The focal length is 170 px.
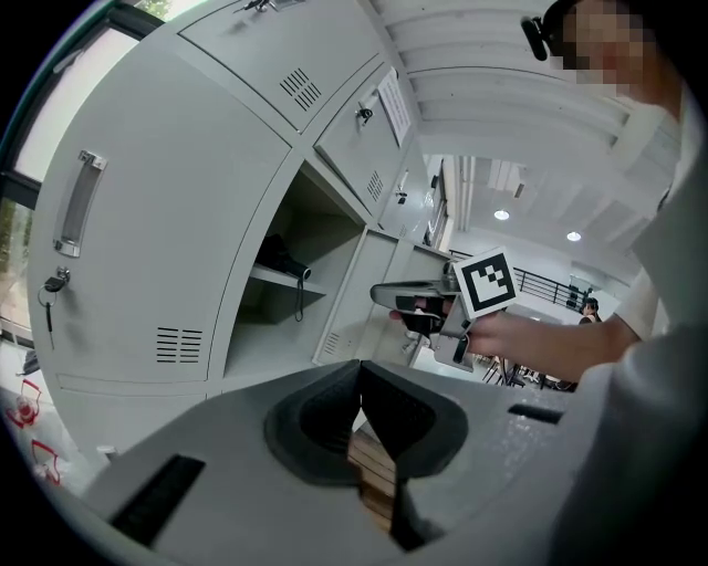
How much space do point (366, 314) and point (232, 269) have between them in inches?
12.72

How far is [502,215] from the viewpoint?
4273 millimetres

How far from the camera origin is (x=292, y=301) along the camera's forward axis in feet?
1.852

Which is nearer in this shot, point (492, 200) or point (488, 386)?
point (488, 386)

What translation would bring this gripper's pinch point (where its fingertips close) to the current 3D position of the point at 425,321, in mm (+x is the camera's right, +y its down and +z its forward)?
(94, 5, 122)

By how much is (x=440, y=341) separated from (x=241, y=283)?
0.302 meters

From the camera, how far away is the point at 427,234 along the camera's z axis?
12.091 feet

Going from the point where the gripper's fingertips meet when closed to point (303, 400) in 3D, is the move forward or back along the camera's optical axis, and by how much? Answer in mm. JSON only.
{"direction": "back", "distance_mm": 49}

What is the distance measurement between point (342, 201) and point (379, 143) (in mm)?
209

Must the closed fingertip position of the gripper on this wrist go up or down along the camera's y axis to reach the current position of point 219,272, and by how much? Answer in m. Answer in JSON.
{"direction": "up", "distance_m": 0.066}

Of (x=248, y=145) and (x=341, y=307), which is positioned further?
(x=341, y=307)

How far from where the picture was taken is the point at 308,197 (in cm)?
47.2

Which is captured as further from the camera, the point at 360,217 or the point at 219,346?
the point at 360,217

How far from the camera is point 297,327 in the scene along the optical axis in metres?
0.532

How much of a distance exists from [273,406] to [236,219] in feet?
0.781

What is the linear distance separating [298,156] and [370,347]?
1.472 feet

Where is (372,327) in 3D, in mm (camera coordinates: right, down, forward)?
(43, 122, 427)

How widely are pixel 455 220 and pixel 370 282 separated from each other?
6.923 metres

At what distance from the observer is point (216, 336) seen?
0.212m

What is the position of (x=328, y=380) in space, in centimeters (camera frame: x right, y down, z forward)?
(-1.5, 5.2, 7.9)

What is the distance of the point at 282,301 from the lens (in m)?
0.592

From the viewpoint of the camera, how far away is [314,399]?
0.064 meters

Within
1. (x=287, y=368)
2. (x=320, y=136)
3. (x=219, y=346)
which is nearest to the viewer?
(x=219, y=346)

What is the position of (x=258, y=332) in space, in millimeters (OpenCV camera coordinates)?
(-308, 161, 473)

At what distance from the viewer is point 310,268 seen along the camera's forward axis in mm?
557

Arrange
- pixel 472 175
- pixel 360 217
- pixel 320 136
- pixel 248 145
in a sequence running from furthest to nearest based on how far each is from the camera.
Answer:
pixel 472 175 > pixel 360 217 > pixel 320 136 > pixel 248 145

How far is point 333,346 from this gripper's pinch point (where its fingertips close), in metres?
0.369
